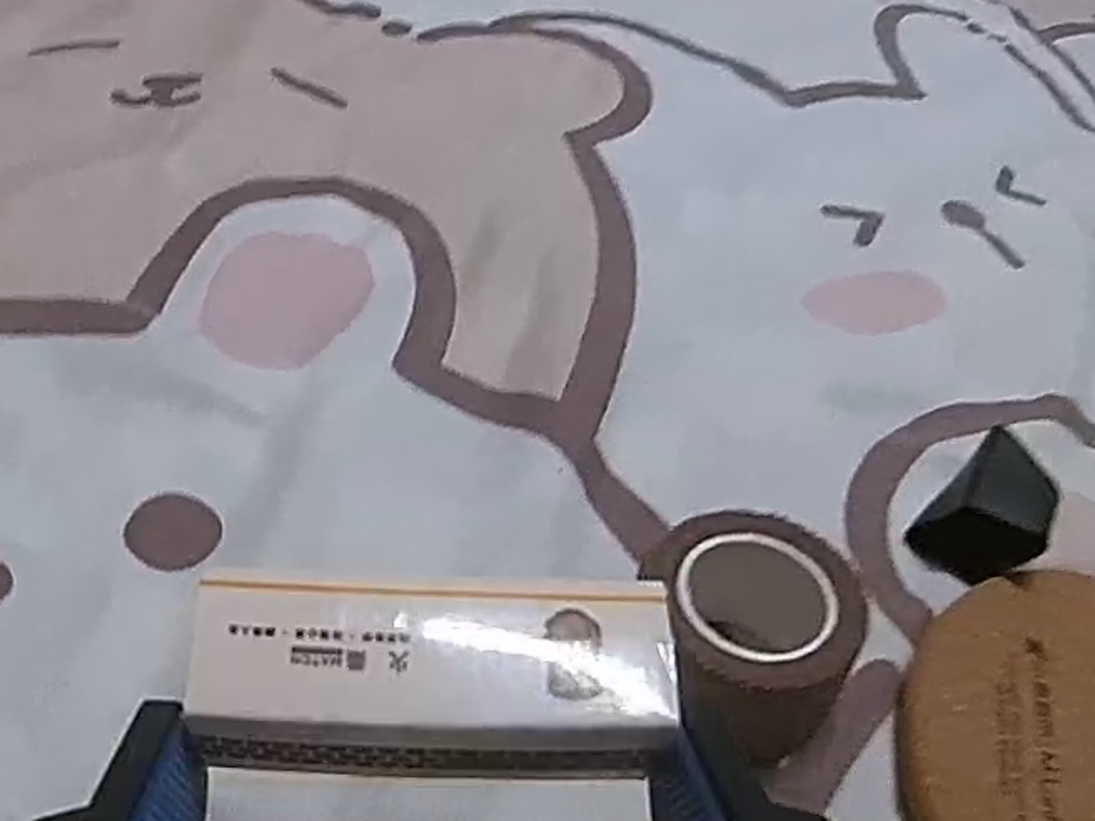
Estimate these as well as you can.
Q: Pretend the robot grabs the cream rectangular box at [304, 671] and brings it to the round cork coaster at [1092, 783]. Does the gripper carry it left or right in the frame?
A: right
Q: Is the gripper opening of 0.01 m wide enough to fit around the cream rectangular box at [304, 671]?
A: No.
